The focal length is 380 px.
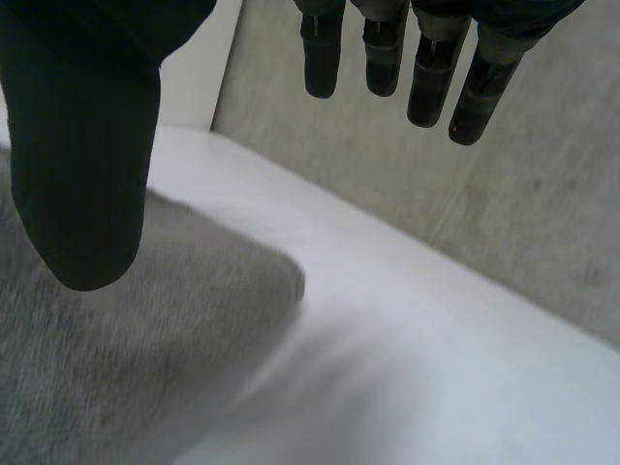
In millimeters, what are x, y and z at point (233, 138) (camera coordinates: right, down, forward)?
(-166, -209, 872)

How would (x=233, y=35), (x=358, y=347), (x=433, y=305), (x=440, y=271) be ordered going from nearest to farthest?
(x=358, y=347) → (x=433, y=305) → (x=440, y=271) → (x=233, y=35)

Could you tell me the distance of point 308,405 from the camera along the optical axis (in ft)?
0.770

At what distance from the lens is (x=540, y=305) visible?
1.757 ft

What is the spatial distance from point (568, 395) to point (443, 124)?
15.85 inches

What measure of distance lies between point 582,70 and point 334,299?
0.442m

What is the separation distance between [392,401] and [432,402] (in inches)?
1.35

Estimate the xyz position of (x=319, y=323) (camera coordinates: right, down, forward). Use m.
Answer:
(0.010, 0.078, 0.318)

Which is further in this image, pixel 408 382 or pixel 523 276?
pixel 523 276

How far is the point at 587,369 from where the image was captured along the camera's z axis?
0.407 metres

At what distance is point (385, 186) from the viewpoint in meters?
0.663

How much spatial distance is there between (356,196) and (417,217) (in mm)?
118

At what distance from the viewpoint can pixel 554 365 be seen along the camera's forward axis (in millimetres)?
388

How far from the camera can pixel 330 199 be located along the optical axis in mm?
693

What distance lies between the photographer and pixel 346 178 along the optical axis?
0.707 metres

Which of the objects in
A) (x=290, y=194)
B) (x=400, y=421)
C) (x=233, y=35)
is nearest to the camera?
(x=400, y=421)

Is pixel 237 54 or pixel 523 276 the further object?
pixel 237 54

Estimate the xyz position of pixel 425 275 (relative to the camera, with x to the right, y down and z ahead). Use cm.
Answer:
(15.5, 6.0, 49.8)

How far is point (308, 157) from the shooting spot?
2.478 feet

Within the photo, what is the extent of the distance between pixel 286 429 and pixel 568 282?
0.477 m

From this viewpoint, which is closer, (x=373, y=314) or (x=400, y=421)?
(x=400, y=421)

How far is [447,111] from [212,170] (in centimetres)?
37.9

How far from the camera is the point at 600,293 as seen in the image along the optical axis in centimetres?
49.4
